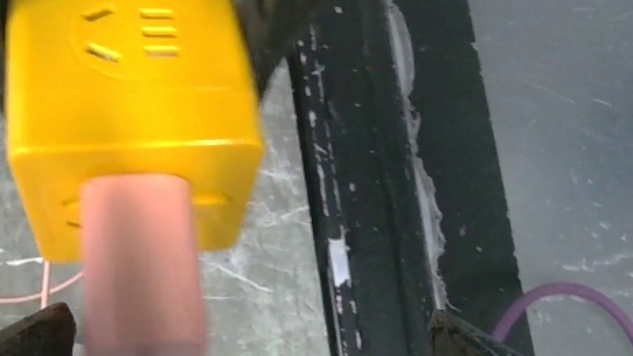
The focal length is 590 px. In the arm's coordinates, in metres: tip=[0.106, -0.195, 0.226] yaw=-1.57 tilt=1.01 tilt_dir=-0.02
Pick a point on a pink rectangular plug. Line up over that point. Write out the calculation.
Pink rectangular plug: at (141, 280)
Spot straight below the gripper: (254, 321)
Error right in the picture ≈ -0.024 m
Error up in the picture ≈ 0.008 m
Picture right, in the arm's axes = (cos(yaw), sin(yaw)) = (cos(-1.57), sin(-1.57)) = (0.001, -1.000)
Picture up, in the arm's axes = (-sin(yaw), cos(yaw)) = (1.000, 0.001)
Move = error right * picture right + error up * picture up = -0.024 * (0.001, -1.000) + 0.008 * (1.000, 0.001) = (0.008, 0.024) m
Target = tip + move = (0.106, -0.195) + (0.008, 0.024) = (0.114, -0.171) m
Distance to move = sqrt(0.008^2 + 0.024^2) = 0.025 m
Lined up before the move (within 0.02 m)? 0.025 >= 0.02, so no
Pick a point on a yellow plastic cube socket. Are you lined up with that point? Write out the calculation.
Yellow plastic cube socket: at (134, 70)
Spot straight below the gripper: (254, 321)
Error right in the picture ≈ -0.028 m
Error up in the picture ≈ 0.058 m
Picture right, in the arm's axes = (cos(yaw), sin(yaw)) = (cos(-1.57), sin(-1.57)) = (0.001, -1.000)
Picture up, in the arm's axes = (-sin(yaw), cos(yaw)) = (1.000, 0.001)
Move = error right * picture right + error up * picture up = -0.028 * (0.001, -1.000) + 0.058 * (1.000, 0.001) = (0.058, 0.028) m
Target = tip + move = (0.106, -0.195) + (0.058, 0.028) = (0.164, -0.167) m
Distance to move = sqrt(0.058^2 + 0.028^2) = 0.064 m
Lined up (within 0.02 m)? 0.064 >= 0.02, so no
